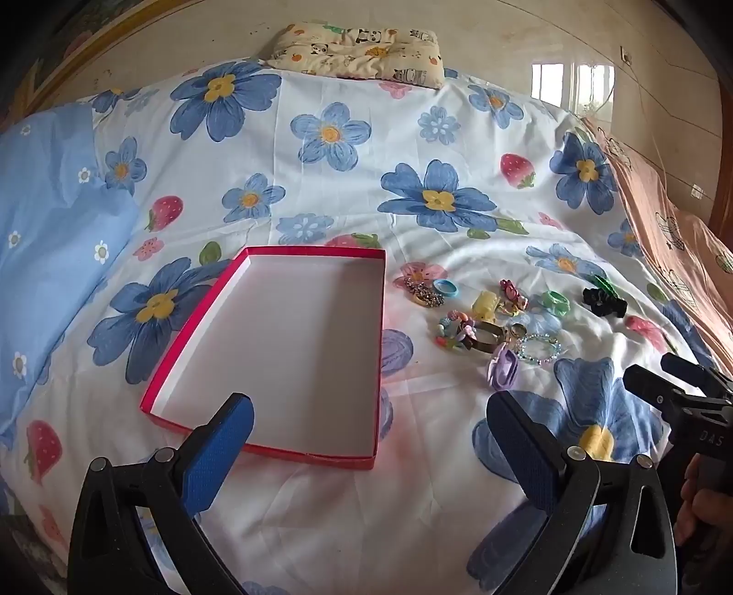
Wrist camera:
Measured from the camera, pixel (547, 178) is 631 millimetres away.
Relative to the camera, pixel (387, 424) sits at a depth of 223 millimetres.
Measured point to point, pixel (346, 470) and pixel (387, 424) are 54 millimetres apart.
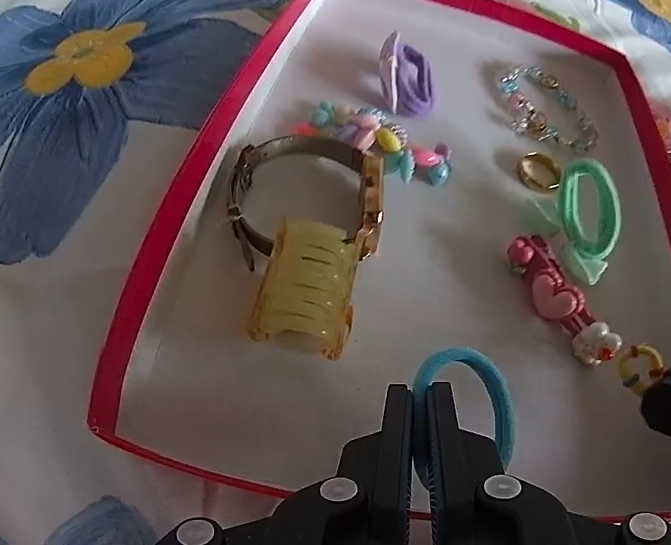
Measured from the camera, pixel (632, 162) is 218 millimetres away.
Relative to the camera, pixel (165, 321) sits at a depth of 148 millimetres.
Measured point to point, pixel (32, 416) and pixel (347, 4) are 280 millimetres apart.
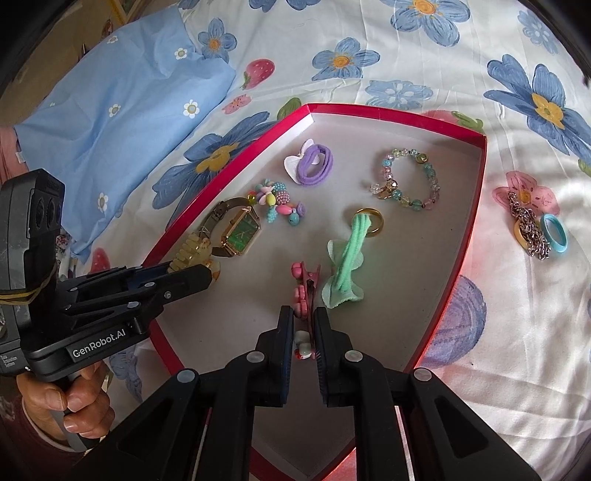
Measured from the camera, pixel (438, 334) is 103 millimetres away.
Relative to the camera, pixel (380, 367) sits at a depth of 71 millimetres.
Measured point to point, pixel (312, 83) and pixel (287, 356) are 468 millimetres apart.
